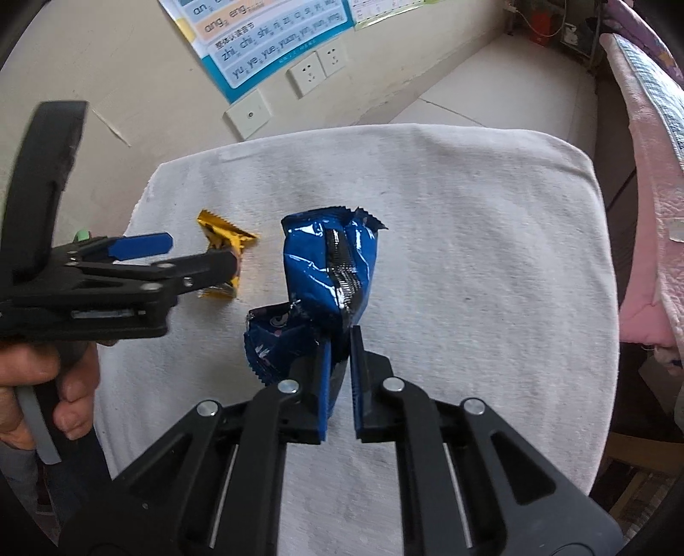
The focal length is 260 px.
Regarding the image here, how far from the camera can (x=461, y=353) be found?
0.465ft

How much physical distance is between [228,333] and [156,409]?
12.2 cm

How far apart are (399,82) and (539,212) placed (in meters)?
0.831

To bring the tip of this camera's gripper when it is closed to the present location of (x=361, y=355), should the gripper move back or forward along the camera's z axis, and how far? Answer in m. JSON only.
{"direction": "back", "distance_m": 0.037}

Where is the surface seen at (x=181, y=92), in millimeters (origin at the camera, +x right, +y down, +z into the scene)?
(-286, -317, 329)

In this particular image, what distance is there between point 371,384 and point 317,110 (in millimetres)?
684

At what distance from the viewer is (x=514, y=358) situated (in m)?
0.131

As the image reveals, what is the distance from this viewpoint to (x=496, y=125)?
723 millimetres

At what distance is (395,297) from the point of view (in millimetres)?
164

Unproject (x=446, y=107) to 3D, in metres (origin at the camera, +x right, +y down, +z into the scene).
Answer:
(0.398, -0.602, 0.794)

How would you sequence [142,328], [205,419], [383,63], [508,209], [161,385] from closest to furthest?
1. [205,419]
2. [142,328]
3. [508,209]
4. [161,385]
5. [383,63]

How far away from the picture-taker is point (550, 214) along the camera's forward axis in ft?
0.498

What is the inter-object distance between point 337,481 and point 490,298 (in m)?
0.156

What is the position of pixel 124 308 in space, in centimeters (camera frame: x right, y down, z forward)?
(-8.9, 1.7, 8.1)

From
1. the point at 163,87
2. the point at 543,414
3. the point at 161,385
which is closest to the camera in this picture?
the point at 543,414

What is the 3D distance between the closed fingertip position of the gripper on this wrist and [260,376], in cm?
5.4

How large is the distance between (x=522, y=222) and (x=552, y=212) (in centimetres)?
3.4

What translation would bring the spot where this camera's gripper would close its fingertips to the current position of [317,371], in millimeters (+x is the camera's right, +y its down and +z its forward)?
(-9, -1, -44)

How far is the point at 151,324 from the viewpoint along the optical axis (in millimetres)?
83

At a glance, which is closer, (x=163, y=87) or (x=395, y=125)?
(x=395, y=125)

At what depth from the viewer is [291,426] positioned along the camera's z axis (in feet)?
0.207

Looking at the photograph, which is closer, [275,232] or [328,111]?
[275,232]

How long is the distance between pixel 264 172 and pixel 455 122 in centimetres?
82.7

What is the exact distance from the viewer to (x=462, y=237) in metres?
0.166

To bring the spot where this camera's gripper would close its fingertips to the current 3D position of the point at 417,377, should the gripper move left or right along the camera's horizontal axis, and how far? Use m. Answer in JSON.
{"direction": "right", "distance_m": 0.046}

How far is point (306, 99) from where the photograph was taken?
1.796ft

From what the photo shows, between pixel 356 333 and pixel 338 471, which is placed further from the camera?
pixel 338 471
